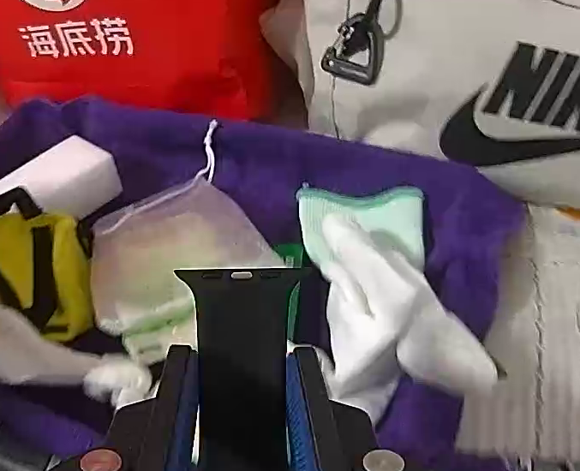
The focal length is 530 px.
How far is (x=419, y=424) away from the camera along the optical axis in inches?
7.61

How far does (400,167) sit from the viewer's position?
0.288 meters

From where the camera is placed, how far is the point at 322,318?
0.250 metres

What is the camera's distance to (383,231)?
0.898 feet

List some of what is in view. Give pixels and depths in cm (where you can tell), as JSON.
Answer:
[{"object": "purple towel", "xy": [446, 194], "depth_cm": 27.5}, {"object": "beige Nike bag", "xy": [532, 57], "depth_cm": 24.1}, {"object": "mesh bag", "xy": [181, 237]}, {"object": "shorter black watch strap", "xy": [241, 323], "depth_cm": 12.1}, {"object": "white block", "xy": [61, 181], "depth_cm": 28.8}]

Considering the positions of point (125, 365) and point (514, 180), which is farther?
point (514, 180)

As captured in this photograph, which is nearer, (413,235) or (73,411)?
(73,411)

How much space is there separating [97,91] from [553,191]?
0.304 meters

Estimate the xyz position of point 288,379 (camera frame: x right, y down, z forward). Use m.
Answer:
(0.000, 0.032, 0.113)

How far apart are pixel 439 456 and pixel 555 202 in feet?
0.596

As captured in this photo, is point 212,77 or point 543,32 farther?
point 212,77

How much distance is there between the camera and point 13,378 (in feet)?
0.669

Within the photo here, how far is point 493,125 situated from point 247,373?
20.8 cm

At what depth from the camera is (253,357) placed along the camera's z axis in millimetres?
117

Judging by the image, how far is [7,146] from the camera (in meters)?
0.347

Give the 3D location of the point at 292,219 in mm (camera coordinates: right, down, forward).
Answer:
(2, -9, 295)

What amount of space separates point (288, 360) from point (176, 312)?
4.67 inches

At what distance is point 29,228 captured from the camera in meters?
0.263
